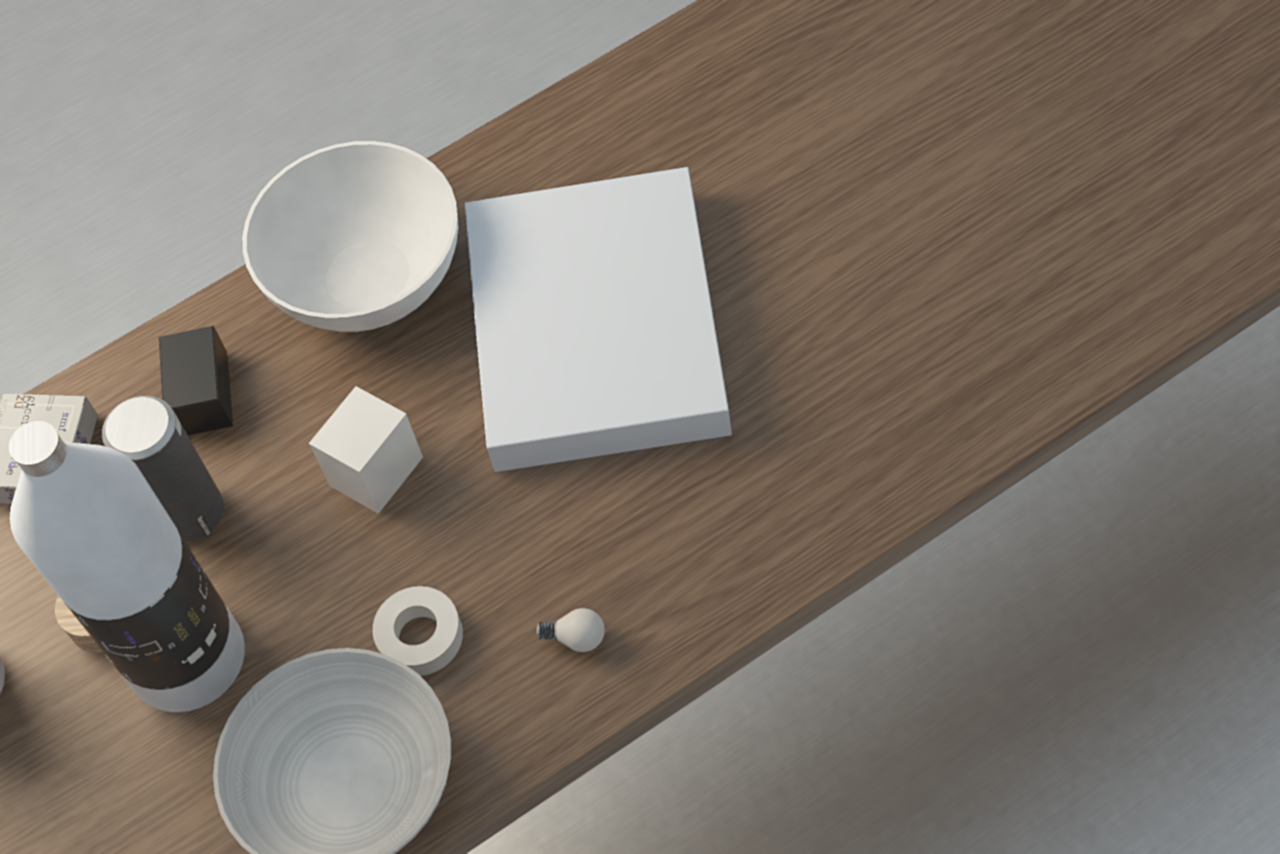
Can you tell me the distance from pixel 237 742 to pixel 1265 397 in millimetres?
1305

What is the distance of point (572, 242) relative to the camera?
5.248ft

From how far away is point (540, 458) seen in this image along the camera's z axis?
1.532 meters

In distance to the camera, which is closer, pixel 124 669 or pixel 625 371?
pixel 124 669

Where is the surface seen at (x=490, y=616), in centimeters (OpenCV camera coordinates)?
(-10.9, 13.8, 148.0)

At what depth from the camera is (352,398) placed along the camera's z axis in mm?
1513

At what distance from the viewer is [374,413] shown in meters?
1.504

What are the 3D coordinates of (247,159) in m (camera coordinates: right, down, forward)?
(-0.499, -0.340, 2.578)

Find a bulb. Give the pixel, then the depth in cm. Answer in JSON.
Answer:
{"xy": [574, 630], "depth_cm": 143.5}

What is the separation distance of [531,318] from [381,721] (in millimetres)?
335

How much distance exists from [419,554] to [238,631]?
14.3 centimetres

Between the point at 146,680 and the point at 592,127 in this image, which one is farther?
the point at 592,127

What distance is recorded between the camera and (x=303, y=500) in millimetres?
1548

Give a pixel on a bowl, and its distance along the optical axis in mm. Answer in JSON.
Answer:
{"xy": [352, 235], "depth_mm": 1666}

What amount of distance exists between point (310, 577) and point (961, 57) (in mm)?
694

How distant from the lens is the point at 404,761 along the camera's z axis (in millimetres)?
1423

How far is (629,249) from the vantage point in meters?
1.590

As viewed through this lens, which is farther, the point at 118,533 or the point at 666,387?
the point at 666,387

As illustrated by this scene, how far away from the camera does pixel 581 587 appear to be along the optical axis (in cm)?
148.4
